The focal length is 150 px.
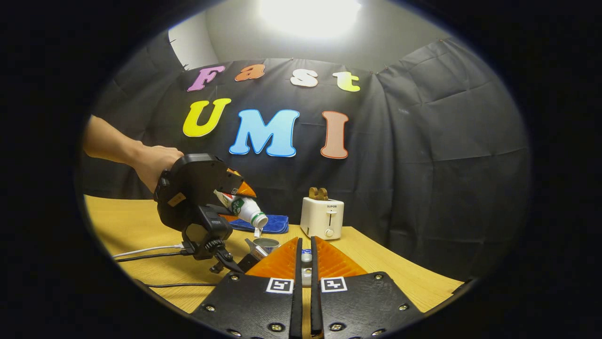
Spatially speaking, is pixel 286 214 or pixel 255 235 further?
pixel 286 214

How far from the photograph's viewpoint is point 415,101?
532 millimetres

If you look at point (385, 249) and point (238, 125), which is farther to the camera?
point (238, 125)

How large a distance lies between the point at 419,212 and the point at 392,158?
0.333 meters

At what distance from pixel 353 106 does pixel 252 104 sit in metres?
0.613

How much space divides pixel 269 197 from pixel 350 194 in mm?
412

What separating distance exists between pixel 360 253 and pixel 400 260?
0.125 m

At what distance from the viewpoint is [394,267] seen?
234 mm

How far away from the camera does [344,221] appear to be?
0.714 m

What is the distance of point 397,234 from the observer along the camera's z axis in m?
0.508

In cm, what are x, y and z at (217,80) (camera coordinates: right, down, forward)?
(-65.9, -80.8, 79.7)

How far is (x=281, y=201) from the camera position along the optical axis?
2.347ft

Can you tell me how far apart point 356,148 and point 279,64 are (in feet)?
3.059

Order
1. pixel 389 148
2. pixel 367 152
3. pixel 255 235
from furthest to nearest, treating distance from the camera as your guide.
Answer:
pixel 367 152, pixel 389 148, pixel 255 235

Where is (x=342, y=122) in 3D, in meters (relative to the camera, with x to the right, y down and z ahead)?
(0.222, -0.320, 0.774)

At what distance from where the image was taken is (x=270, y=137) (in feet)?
2.435

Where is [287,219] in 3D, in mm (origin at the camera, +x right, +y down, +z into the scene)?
(-70, 241, 654)

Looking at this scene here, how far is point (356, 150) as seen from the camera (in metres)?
0.765

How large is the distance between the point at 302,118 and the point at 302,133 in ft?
0.321

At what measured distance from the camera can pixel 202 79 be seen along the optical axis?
2.582 ft

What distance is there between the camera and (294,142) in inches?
29.23

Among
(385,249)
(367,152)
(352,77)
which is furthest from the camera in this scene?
(352,77)

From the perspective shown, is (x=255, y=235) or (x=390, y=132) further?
(x=390, y=132)
